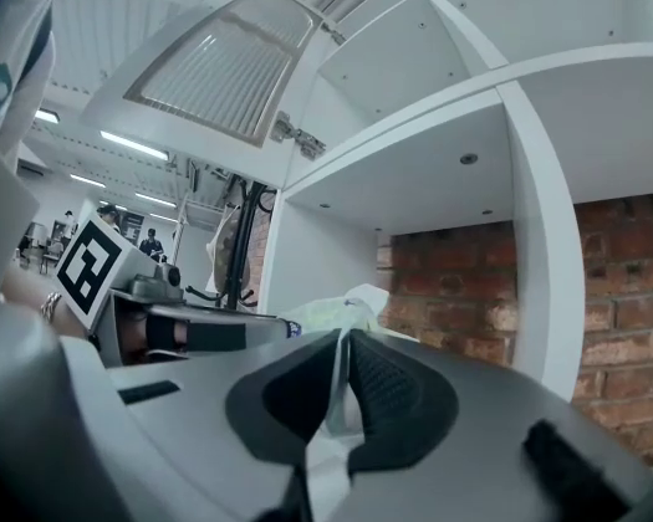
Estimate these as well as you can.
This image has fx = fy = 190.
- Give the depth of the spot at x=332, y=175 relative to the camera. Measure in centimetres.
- 17.8 cm from the camera.
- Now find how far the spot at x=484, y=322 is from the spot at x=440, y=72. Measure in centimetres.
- I get 51.9 cm.
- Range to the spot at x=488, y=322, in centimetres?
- Maybe 26.7 cm.
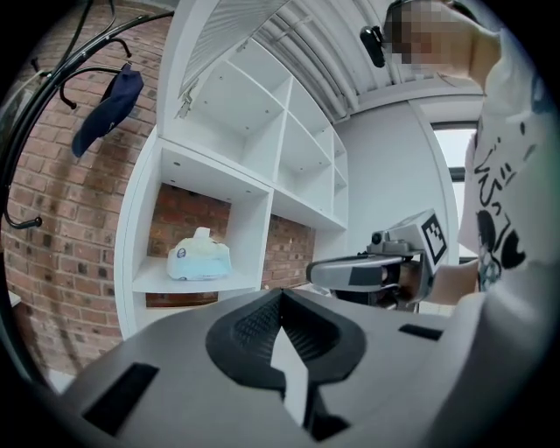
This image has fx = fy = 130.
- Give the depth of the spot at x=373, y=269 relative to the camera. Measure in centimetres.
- 11.5 cm from the camera.
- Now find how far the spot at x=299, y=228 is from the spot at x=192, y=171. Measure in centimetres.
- I get 79.6 cm.
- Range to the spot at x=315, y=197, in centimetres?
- Maybe 71.5 cm.
